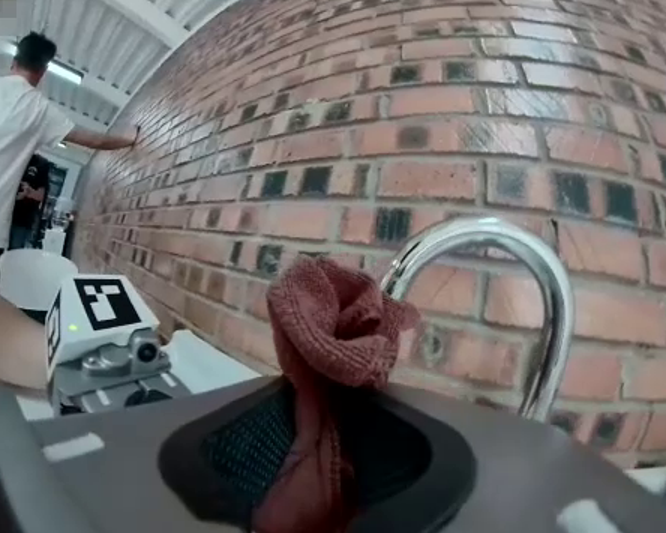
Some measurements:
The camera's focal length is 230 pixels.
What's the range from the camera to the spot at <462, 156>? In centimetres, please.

22.8 cm

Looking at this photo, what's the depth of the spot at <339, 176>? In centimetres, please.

29.4 cm

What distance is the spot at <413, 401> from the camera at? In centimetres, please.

7.3 cm

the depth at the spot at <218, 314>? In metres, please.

0.364 m

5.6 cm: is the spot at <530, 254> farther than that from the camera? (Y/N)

Y

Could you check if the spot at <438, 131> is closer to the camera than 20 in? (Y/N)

Y

